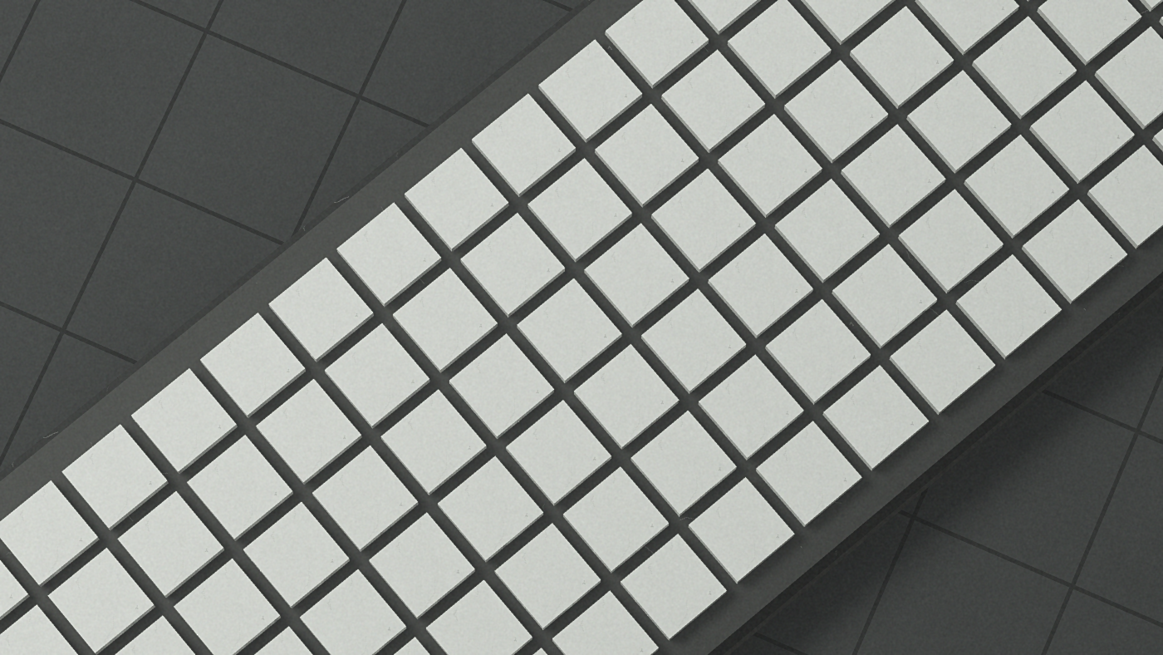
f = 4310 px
Input: Give an estimate of the distance between the spot at pixel (140, 383) and the spot at pixel (557, 428). Measure in centimetres. Round it. Just the number.
Output: 9
Input: Depth reading at the spot at pixel (557, 428) (centimetres)? Round it. Just the number.
Output: 92
Input: Can you tell how far the spot at pixel (828, 445) is from the camera (centimetres)? Round it. Just the number.
Output: 92
Input: Where along the depth axis is the spot at pixel (277, 347), counting from the camera (centimetres)? Round it. Just the number.
Output: 93
Input: What's the range from the camera to the spot at pixel (601, 204) (centimetres)? Round it. Just the number.
Output: 93
Input: Guess how far the spot at pixel (416, 460) is from the lens. Measure in centimetres. Round it. Just the number.
Output: 92
Input: The spot at pixel (140, 383) — depth (centimetres)? Round it. Just the number.
Output: 93
Input: Is the spot at pixel (655, 445) at less than 200 centimetres from the camera? Reply YES or NO.
Output: YES
